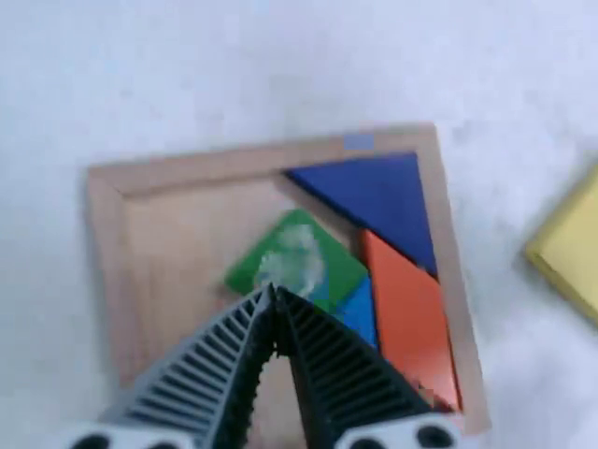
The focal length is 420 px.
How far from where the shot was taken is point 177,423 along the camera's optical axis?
0.268 feet

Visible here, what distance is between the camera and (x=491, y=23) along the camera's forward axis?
0.146 metres

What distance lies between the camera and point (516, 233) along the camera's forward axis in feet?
0.487

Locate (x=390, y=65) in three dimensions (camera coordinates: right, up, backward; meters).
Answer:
(0.034, 0.052, -0.145)

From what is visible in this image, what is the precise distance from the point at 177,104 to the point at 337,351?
0.090 m

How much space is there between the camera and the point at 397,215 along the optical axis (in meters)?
0.138

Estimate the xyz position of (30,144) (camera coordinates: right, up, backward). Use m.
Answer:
(-0.078, 0.023, -0.129)

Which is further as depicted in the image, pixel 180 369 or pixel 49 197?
pixel 49 197

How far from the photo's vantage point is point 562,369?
152 mm

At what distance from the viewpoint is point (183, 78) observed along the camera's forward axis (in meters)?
0.136

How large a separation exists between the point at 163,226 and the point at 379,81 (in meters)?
0.086

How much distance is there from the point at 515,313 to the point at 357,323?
59mm

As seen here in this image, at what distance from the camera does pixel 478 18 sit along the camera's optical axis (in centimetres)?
14.6

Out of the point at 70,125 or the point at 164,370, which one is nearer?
the point at 164,370

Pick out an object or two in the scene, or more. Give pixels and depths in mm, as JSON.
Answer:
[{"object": "green square", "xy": [299, 262], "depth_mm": 131}, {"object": "square wooden tray", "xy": [103, 262], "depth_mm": 127}, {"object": "light blue triangle", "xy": [355, 313], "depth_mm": 134}, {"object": "orange parallelogram", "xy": [406, 309], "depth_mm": 137}, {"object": "dark blue triangle", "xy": [374, 192], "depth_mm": 137}]

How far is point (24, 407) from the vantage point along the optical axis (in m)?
0.128

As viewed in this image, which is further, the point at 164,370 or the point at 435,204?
the point at 435,204
